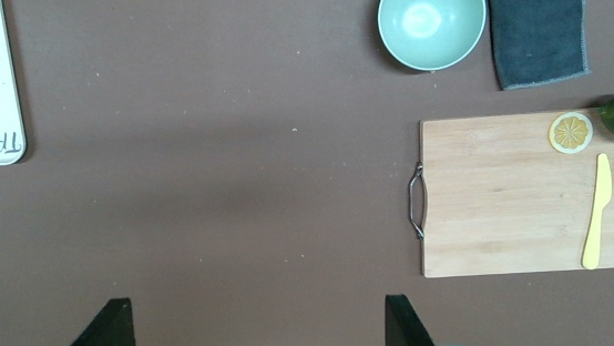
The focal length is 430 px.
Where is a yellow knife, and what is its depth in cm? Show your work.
Pixel: (602, 192)
Edges: (590, 269), (607, 157)
Span in pixels = sqrt((607 - 590)**2 + (269 - 157)**2) = 113 px
True span ~ 16.7 cm
Distance = focal length * true span / span in pixels = 430 * 16.7 / 113 = 63.5 cm
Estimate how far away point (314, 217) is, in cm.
63.9
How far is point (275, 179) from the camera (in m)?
0.630
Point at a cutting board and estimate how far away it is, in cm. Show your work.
Pixel: (509, 200)
Edges: (528, 114), (533, 270)
Span in pixels = sqrt((533 - 528)**2 + (270 - 114)**2) = 156 px
True span ~ 23.4 cm
Distance = focal length * true span / span in pixels = 430 * 23.4 / 156 = 64.5 cm
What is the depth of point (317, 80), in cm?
60.2
